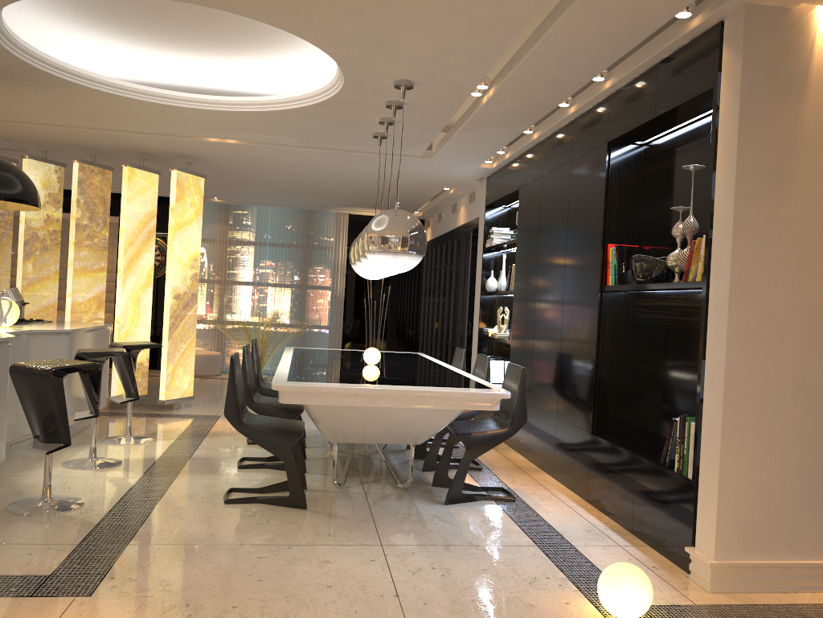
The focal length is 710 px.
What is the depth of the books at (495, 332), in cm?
747.1
